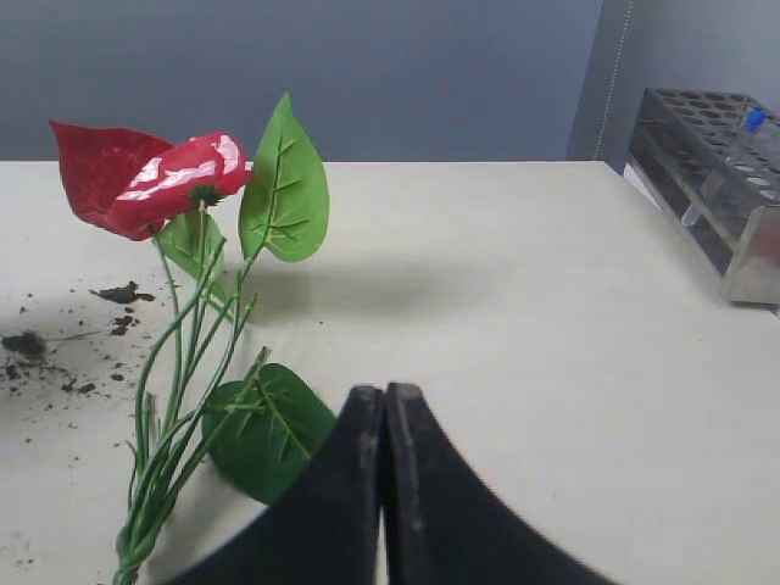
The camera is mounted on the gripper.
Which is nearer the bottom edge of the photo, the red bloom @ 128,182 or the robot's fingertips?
The robot's fingertips.
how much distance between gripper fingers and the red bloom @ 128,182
39.4 centimeters.
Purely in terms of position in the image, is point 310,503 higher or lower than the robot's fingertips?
Lower.
